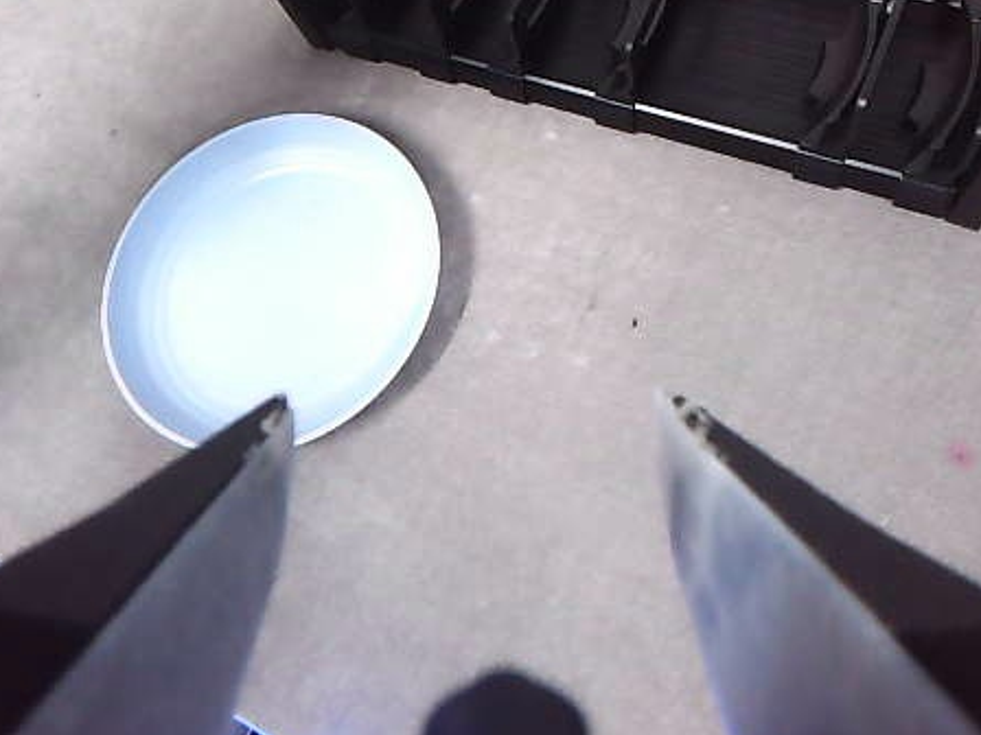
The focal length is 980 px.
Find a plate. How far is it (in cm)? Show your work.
Position in the image: (279, 265)
Edge pixels: (105, 282), (436, 275)
Apparent size = sqrt((436 - 105)^2 + (282 - 275)^2) = 331 px
Actual size ≈ 18.9 cm
Distance from the camera = focal length * actual size / apparent size = 980 * 18.9 / 331 = 56.0 cm
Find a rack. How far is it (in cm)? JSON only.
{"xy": [929, 130], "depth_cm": 49.0}
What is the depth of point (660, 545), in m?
0.464
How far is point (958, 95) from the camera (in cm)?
48.5
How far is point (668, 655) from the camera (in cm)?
44.5
